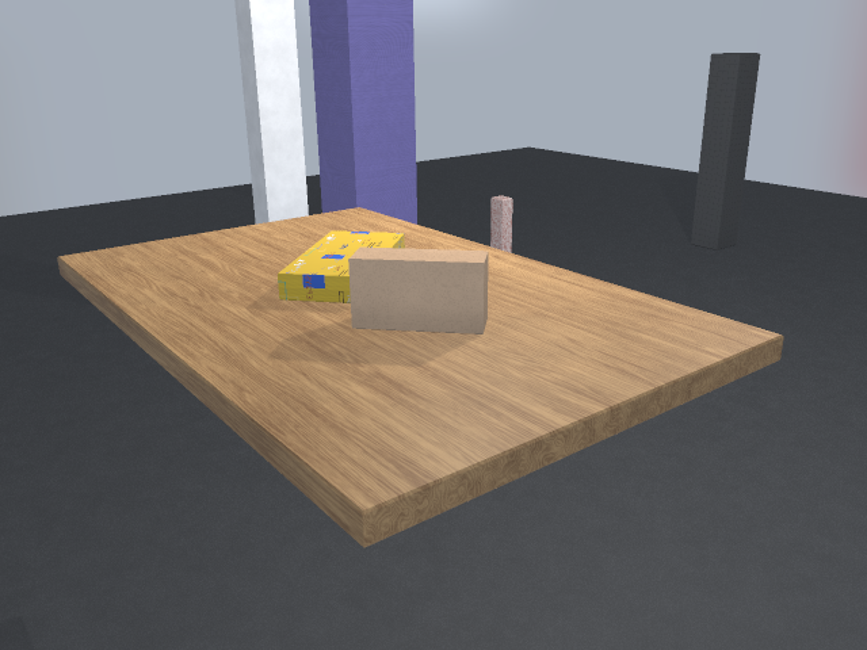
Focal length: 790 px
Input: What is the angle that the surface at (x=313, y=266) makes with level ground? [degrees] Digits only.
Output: 0
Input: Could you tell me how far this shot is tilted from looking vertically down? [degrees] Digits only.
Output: 69
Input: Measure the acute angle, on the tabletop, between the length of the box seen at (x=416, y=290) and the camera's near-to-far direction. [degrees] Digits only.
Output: 81
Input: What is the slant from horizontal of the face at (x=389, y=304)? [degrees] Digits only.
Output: 90
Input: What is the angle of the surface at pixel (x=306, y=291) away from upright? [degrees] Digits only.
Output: 0
